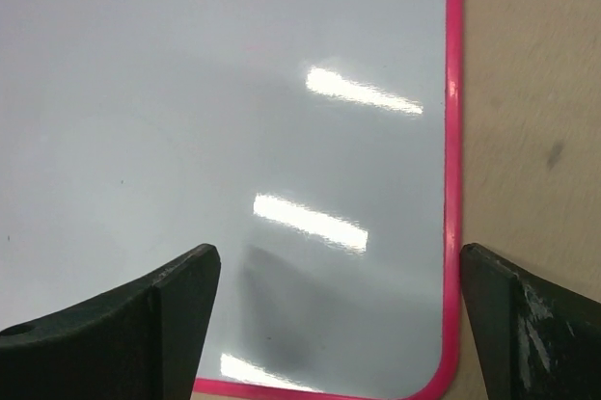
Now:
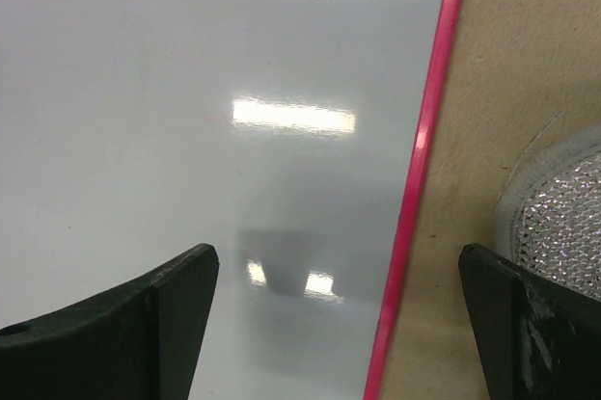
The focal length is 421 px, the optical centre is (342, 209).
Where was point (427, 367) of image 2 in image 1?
out of view
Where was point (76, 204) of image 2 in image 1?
hidden
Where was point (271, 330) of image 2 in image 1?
out of view
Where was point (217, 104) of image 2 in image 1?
hidden
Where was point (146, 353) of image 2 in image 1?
on the gripper
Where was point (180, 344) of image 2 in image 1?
on the gripper
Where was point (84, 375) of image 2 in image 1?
on the gripper
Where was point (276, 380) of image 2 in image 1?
out of view
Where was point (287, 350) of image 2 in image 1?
out of view
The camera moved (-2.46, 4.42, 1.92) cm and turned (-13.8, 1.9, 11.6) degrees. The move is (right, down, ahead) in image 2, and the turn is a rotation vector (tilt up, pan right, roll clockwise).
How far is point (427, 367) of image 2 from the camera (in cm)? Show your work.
Same point in image 1: out of view, so can't triangulate
Depth: about 16.6 cm
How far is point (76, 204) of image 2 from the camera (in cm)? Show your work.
Same point in image 1: hidden, so can't triangulate
Depth: about 17.9 cm
